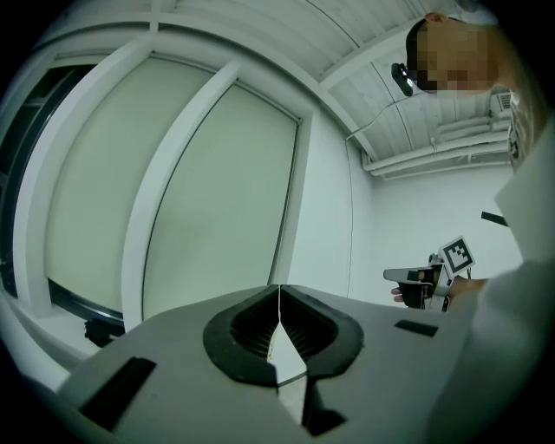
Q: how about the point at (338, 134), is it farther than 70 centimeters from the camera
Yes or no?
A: Yes.
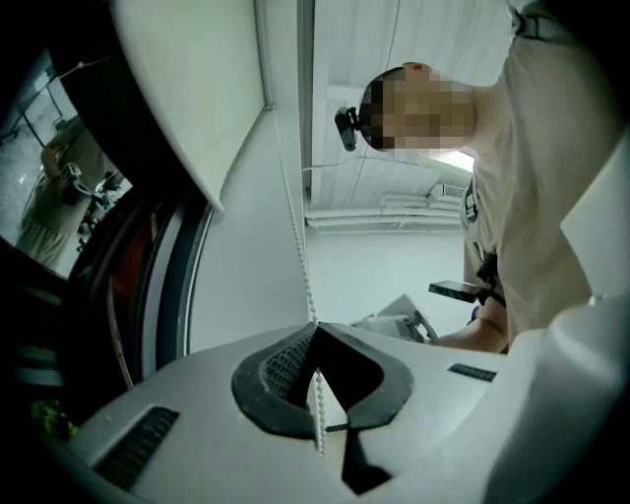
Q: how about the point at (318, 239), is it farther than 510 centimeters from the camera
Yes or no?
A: No.
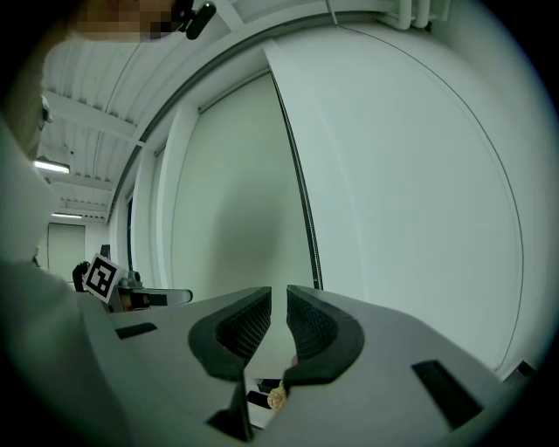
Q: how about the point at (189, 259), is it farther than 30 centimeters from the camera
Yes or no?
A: Yes.
